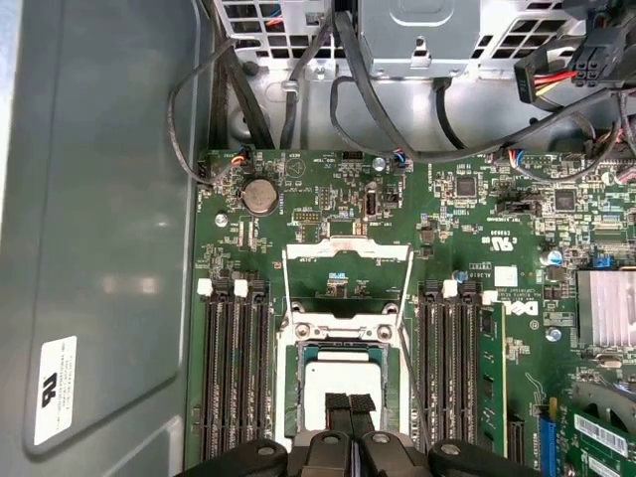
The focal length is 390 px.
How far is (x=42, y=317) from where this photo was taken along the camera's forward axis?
0.385 feet

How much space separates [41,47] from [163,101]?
85 millimetres

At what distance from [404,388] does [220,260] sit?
13.1 cm

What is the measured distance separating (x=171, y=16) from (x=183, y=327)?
17.0cm

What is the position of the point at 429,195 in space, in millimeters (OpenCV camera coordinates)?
(67, -29, 235)

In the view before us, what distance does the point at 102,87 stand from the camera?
14.6 centimetres

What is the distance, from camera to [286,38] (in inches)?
9.09

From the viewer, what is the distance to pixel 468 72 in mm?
251

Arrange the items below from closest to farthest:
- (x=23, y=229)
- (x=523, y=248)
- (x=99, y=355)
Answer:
(x=23, y=229) → (x=99, y=355) → (x=523, y=248)

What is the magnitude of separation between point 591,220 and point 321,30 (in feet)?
0.63

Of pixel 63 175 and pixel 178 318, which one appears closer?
pixel 63 175

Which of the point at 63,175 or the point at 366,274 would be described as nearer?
the point at 63,175

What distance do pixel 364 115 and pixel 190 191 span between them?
0.12 meters

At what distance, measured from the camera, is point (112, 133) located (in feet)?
0.50

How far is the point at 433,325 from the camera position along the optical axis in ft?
0.74

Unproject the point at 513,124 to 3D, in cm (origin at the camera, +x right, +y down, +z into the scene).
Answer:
(12.5, -7.6, 25.0)

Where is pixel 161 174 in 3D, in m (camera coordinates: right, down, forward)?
(-0.080, -0.035, 0.199)

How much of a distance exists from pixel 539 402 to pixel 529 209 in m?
0.11

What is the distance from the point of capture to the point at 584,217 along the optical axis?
9.02 inches

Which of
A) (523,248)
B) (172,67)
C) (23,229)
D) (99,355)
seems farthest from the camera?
(523,248)

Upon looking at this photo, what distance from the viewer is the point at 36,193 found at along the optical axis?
0.11 m

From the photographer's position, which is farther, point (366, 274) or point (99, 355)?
point (366, 274)

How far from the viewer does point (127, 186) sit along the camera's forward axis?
0.546ft
